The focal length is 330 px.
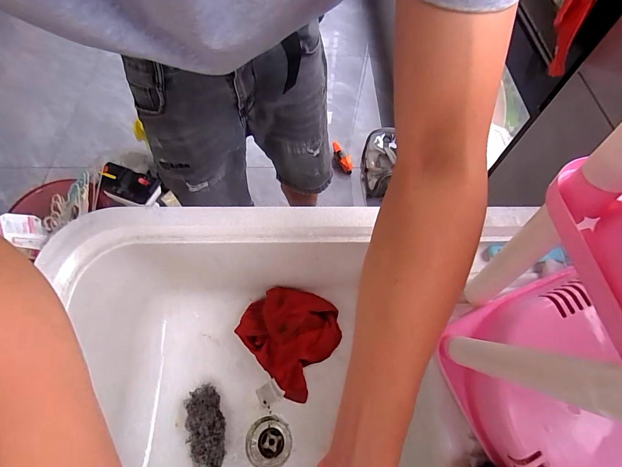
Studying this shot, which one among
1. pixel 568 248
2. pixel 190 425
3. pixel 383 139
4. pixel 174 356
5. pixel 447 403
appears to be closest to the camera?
pixel 568 248

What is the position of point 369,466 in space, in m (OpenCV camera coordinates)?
(0.042, 0.169, 0.240)

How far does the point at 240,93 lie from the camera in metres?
0.611

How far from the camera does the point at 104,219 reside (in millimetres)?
412

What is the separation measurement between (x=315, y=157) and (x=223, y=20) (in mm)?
588

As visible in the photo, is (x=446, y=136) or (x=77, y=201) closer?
(x=446, y=136)

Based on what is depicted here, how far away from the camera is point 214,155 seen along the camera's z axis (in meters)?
0.694

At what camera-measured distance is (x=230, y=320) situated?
56.0cm

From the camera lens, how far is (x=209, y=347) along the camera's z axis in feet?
1.793

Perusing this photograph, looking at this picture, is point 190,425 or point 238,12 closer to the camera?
point 238,12

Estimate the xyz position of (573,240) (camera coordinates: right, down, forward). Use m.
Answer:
(0.167, 0.004, 0.210)

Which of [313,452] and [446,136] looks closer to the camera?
[446,136]

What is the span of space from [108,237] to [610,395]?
1.535 feet

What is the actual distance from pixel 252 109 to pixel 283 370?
1.621ft

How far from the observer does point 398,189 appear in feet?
0.842

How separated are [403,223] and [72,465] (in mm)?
232

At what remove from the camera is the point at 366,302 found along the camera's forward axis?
26.9 centimetres

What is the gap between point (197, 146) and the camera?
2.125 ft

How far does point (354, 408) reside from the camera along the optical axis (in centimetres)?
25.7

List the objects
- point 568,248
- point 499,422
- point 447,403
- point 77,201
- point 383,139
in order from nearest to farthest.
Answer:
point 568,248 < point 499,422 < point 447,403 < point 77,201 < point 383,139

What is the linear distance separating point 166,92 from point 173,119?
4.7cm

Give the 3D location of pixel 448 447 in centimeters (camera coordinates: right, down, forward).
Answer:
(16.5, 25.6, 39.5)

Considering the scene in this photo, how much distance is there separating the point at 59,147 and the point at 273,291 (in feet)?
4.657
